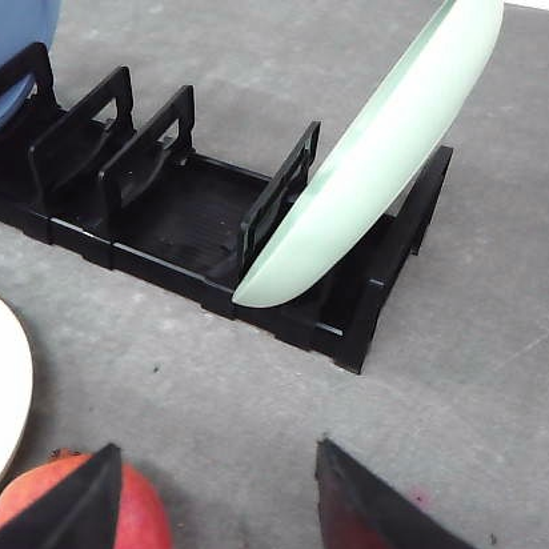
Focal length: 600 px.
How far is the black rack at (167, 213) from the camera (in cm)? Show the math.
Real size ≈ 13.0 cm
Edge pixels: (116, 267), (191, 87)
Apparent size = √((191 − 116)² + (267 − 87)²) = 195 px
Depth = focal length × real size ÷ apparent size = 600 × 13.0 ÷ 195 = 40.0 cm
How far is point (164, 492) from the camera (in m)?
0.311
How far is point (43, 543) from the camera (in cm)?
8.4
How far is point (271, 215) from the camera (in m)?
0.367
